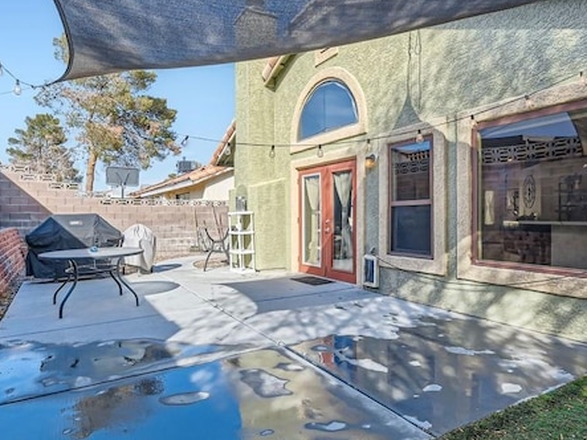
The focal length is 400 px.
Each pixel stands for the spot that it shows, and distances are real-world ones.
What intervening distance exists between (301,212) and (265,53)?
6.46 m

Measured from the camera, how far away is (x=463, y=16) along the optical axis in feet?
10.1

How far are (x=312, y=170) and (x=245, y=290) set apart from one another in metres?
3.19

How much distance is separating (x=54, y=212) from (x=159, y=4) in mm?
11664

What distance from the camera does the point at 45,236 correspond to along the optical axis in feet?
28.3

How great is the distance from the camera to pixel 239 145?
417 inches

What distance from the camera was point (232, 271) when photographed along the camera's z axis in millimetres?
9687

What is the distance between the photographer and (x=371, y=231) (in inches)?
287

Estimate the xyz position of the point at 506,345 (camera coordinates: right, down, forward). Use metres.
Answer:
(2.34, 1.37, 4.45)

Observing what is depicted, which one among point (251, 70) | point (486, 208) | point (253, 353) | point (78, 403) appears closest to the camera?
point (78, 403)

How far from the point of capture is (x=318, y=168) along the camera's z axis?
8.72 meters

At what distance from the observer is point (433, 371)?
372cm

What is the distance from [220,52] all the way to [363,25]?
3.48 ft

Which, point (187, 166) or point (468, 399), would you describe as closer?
point (468, 399)

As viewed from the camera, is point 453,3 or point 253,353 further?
point 253,353

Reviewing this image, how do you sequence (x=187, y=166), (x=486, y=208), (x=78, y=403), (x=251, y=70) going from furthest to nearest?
(x=187, y=166), (x=251, y=70), (x=486, y=208), (x=78, y=403)

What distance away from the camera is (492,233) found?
5.50 m

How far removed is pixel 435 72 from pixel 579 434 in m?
4.95

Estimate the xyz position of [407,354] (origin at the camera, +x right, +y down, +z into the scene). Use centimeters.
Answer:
(117, 139, 416)

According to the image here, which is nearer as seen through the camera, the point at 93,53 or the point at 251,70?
the point at 93,53

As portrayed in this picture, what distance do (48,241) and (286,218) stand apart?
5384 millimetres

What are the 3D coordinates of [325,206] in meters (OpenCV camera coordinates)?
(0.67, -0.30, 8.54)

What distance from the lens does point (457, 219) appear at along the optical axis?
578cm
